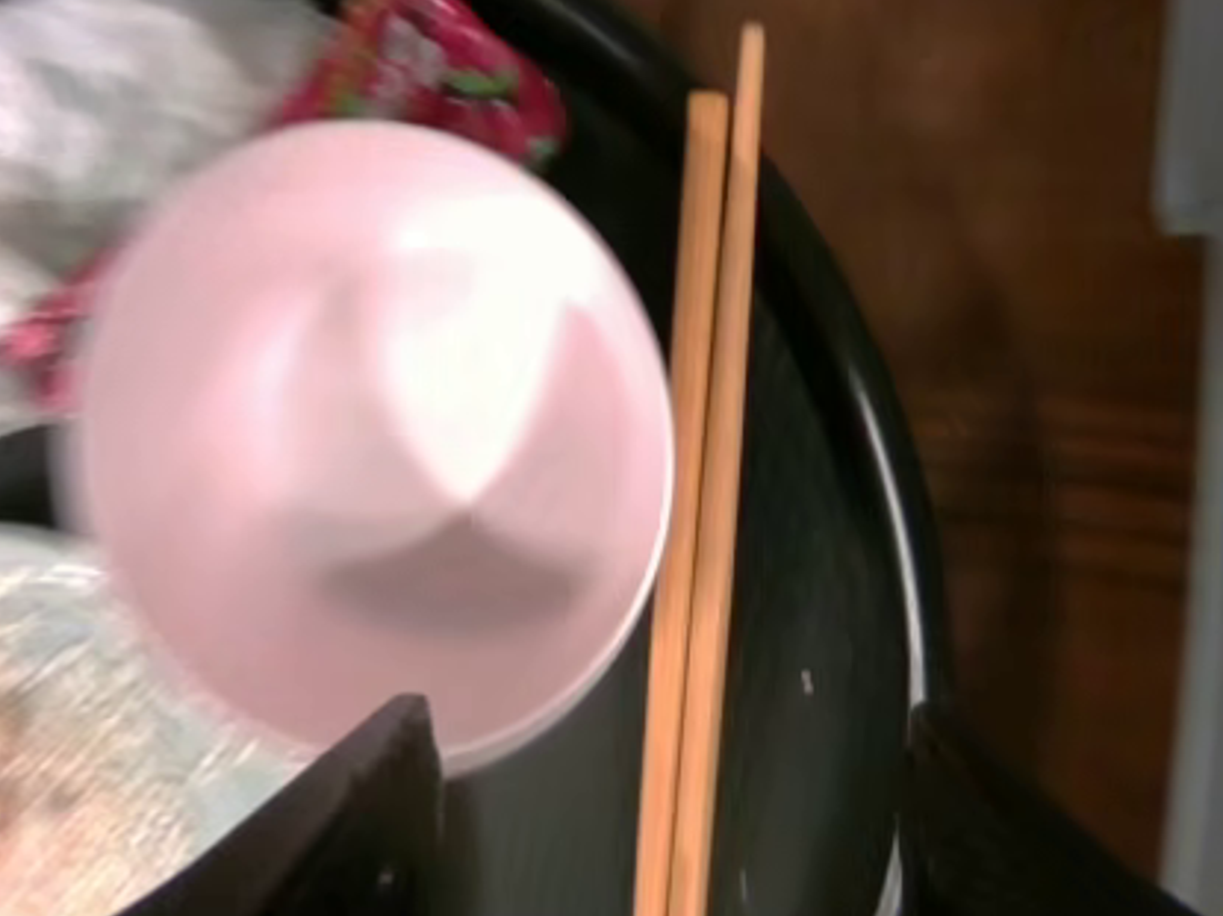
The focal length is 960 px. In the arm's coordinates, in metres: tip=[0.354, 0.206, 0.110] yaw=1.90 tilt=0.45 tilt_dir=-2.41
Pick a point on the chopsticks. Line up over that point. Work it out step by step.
Chopsticks: at (705, 460)
Spot straight below the gripper: (751, 547)
Gap right in the picture ≈ -0.007 m
Gap up in the picture ≈ 0.020 m
Picture right, in the arm's axes = (cos(yaw), sin(yaw)) = (cos(1.90), sin(1.90)) = (-0.323, 0.946)
Picture up, in the arm's axes = (-sin(yaw), cos(yaw)) = (-0.946, -0.323)
Move = gap right × picture right + gap up × picture up = -0.007 × (-0.323, 0.946) + 0.020 × (-0.946, -0.323) = (-0.017, -0.013) m
Target = tip + move = (0.354, 0.206) + (-0.017, -0.013) = (0.337, 0.193) m
Length of the move = √((-0.017)² + (-0.013)²) = 0.021 m
Lined up to begin with (within 0.02 m)? 0.021 ≥ 0.02, so no
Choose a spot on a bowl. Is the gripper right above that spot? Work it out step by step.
Bowl: at (381, 431)
Spot straight below the gripper: (751, 547)
Gap right in the picture ≈ -0.086 m
Gap up in the picture ≈ 0.024 m
Picture right, in the arm's axes = (cos(yaw), sin(yaw)) = (cos(1.90), sin(1.90)) = (-0.323, 0.946)
Picture up, in the arm's axes = (-sin(yaw), cos(yaw)) = (-0.946, -0.323)
Move = gap right × picture right + gap up × picture up = -0.086 × (-0.323, 0.946) + 0.024 × (-0.946, -0.323) = (0.005, -0.089) m
Target = tip + move = (0.354, 0.206) + (0.005, -0.089) = (0.359, 0.117) m
Length of the move = √(0.005² + (-0.089)²) = 0.089 m
Lined up (within 0.02 m)? 0.089 ≥ 0.02, so no
